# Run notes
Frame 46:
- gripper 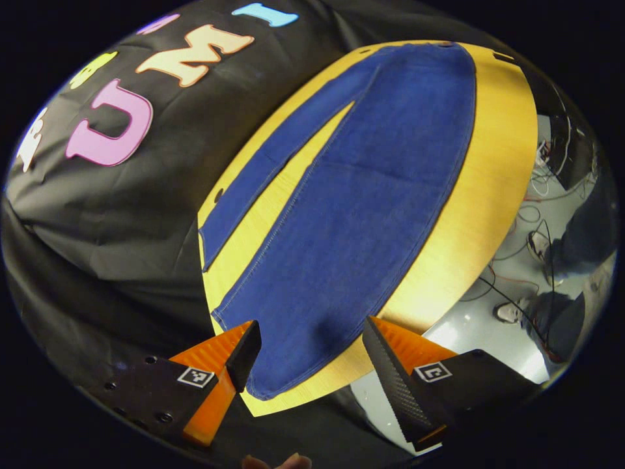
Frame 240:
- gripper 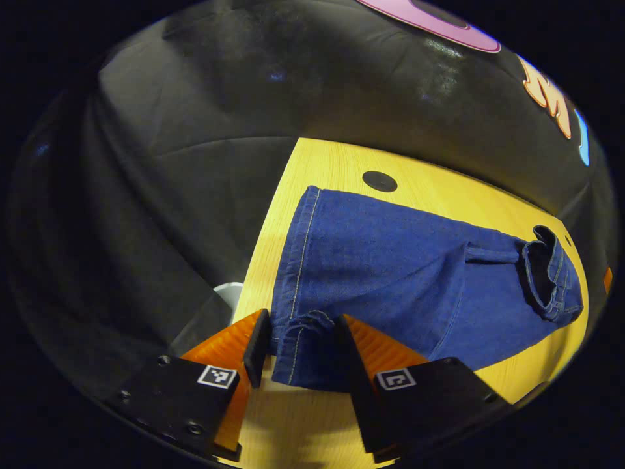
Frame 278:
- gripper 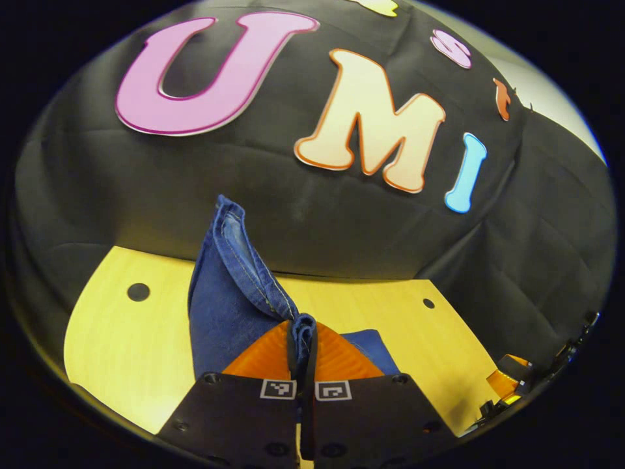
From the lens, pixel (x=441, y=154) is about 35.5 centimetres away.
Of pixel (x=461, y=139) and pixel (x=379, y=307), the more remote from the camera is pixel (x=379, y=307).
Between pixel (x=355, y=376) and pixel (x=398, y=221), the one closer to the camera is pixel (x=355, y=376).
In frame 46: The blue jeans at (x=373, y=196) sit 20.2 centimetres from the camera.
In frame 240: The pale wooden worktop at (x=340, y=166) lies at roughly 30.4 centimetres from the camera.
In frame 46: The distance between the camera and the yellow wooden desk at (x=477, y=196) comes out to 12.8 centimetres.
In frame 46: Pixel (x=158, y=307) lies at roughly 51.4 centimetres from the camera.
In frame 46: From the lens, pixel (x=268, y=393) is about 17.3 centimetres away.
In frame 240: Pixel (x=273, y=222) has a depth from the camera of 20.6 centimetres.
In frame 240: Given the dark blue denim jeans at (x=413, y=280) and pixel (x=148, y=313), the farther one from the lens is pixel (x=148, y=313).
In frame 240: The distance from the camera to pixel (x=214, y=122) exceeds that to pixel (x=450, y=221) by 6.5 centimetres.
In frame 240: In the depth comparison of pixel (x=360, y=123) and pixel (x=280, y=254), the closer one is pixel (x=280, y=254).
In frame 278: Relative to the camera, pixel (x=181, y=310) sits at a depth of 31.9 centimetres.
